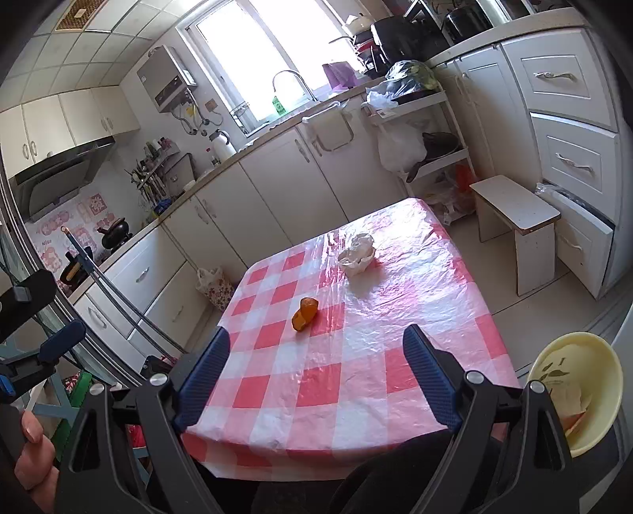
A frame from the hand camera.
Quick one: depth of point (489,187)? Point (489,187) sits about 67.0 cm away.
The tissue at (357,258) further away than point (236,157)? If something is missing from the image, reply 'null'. no
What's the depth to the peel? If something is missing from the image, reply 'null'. 36.6 cm or so.
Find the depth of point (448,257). Around 31.8 cm.
